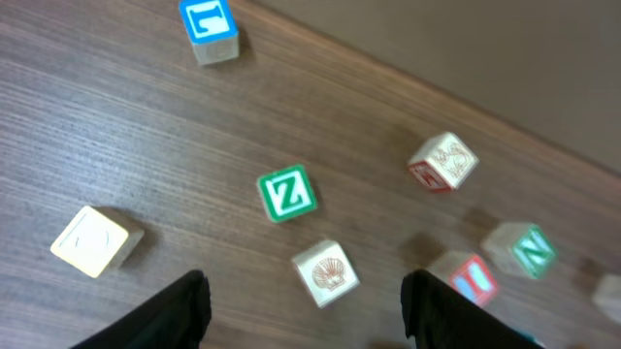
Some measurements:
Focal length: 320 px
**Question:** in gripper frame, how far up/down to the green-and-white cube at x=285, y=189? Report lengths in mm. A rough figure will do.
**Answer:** It's 24 mm down in the gripper's frame.

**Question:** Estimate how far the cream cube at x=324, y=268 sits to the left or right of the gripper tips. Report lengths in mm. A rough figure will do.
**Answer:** It comes to 9 mm to the right.

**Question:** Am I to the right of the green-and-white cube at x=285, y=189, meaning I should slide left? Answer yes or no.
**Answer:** Yes

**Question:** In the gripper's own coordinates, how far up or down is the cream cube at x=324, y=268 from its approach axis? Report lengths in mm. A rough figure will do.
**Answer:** Move 67 mm down.

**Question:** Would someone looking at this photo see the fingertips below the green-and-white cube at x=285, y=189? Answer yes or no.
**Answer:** Yes.

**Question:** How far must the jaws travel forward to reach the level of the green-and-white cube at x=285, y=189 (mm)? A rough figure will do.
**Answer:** Around 105 mm forward.

